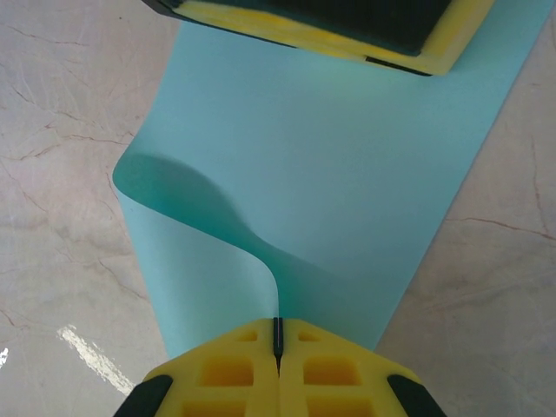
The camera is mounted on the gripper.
Input: Tell which is farther away: the surface at 389,374 or the surface at 101,309.
Output: surface at 101,309
Input: Depth reading at the sheet seen at 347,173? Answer in m. Just the number.
Output: 0.093
Input: Range to the surface at 270,337? Answer in m. Just the number.
Output: 0.078
Input: Find which of the surface at 66,69 and the surface at 302,171 lies farther from the camera.
Output: surface at 66,69
Input: Estimate the distance between the camera and the surface at 207,221. Answer in m. Just the number.
Output: 0.107
Input: What is the depth value of the surface at 527,294? Answer in m. Just the number.
Output: 0.080
